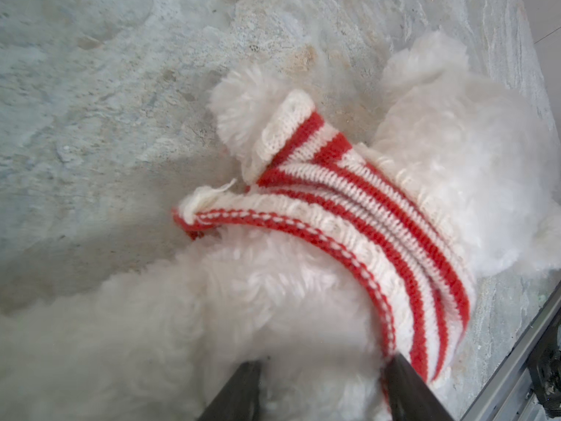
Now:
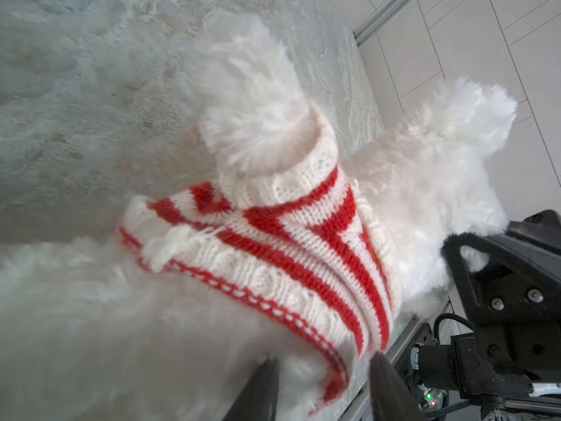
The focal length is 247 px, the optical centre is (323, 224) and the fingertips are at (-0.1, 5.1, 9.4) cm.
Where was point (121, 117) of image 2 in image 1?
[226, 41]
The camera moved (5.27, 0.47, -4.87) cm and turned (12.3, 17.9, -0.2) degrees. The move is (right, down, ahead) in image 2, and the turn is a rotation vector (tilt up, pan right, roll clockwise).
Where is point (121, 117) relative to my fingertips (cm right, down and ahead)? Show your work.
Match in image 1: (226, 41)
Lens distortion: small
With the camera's turn undone = (226, 41) rotated by (-12.3, -17.9, 0.2) degrees = (144, 89)
Parallax in y = 89 − 117 = -28 px
Pixels from centre = 89 − 224 = -135 px
Depth = (focal length × move down − pixels from centre × move ahead) ÷ parallax = (247 × 0.47 − (-135) × (-4.87)) ÷ (-28) = (116.09 − 657.45) ÷ (-28) = -541.36 ÷ (-28) = 19.3 cm
Right of the camera ≈ -15.7 cm
Down from the camera ≈ -7.9 cm
Offset = (right, down, depth) − fingertips = (-15.7, -7.9, 19.3) − (-0.1, 5.1, 9.4) = (-15.6, -13.0, 9.9) cm
Would the fingertips close on that exact spot? no
